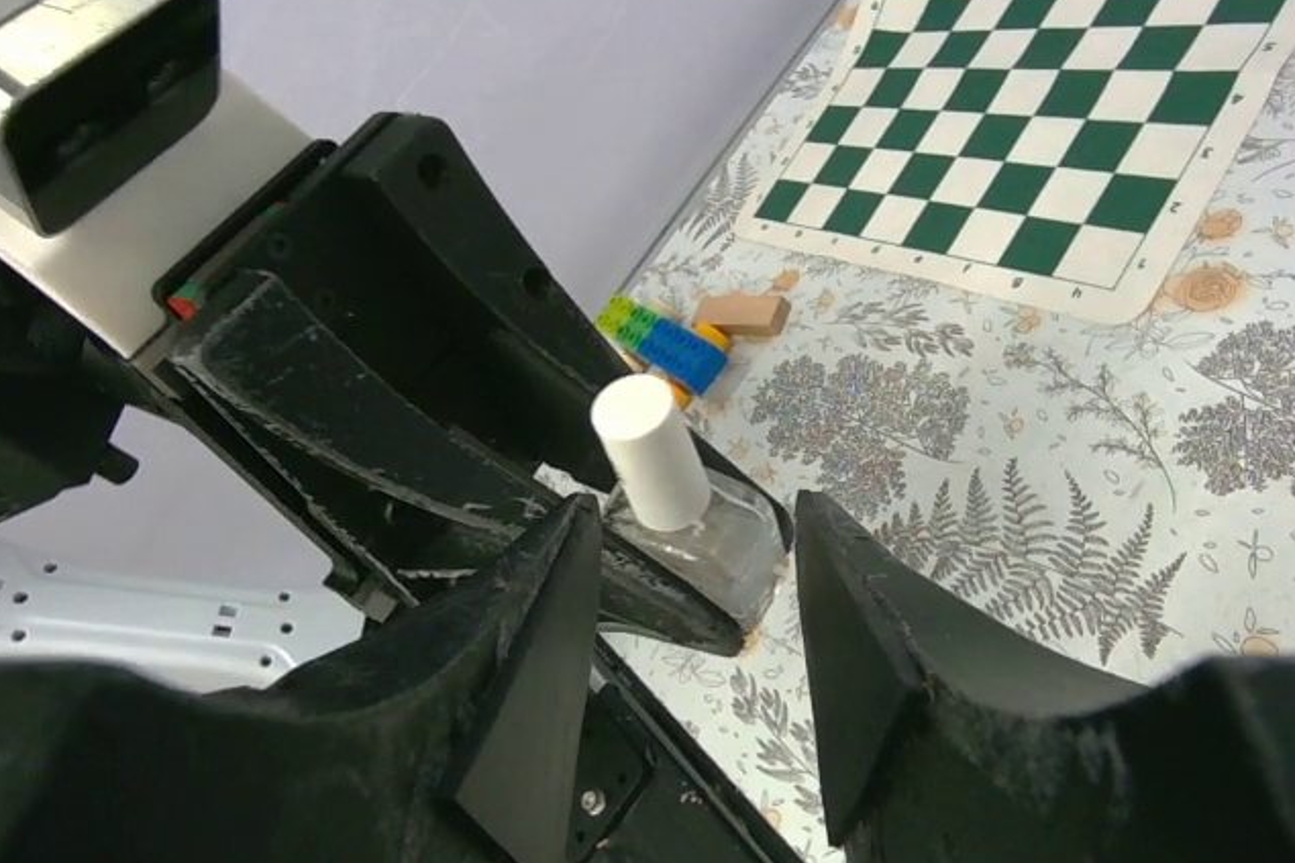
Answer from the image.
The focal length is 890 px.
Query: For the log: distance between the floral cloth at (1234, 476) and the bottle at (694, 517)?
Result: That's roughly 0.323 metres.
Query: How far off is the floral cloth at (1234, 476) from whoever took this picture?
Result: Looks like 0.390 metres.
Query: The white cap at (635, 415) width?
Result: 0.015 metres, roughly.
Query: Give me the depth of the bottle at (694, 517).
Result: Maybe 0.173 metres.
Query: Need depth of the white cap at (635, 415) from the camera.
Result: Its depth is about 0.156 metres.
